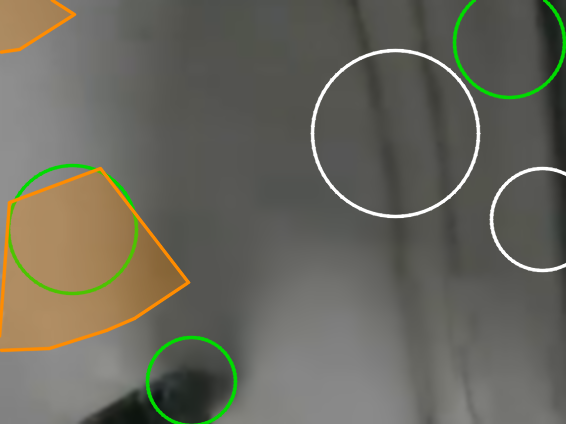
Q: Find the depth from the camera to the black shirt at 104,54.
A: It's about 0.123 m away.
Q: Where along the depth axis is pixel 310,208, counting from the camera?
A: Close to 0.130 m.
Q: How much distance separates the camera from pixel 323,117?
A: The camera is 0.126 m from pixel 323,117.
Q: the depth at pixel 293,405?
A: It's roughly 0.139 m from the lens.
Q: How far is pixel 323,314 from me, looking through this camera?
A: Approximately 0.135 m.
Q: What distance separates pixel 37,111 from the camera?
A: It's roughly 0.126 m from the lens.
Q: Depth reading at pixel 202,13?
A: Looks like 0.121 m.
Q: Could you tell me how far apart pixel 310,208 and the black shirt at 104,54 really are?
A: Roughly 0.034 m in a straight line.
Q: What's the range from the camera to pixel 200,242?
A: 0.132 m, roughly.
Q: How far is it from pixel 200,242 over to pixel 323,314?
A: Best guess: 0.020 m.
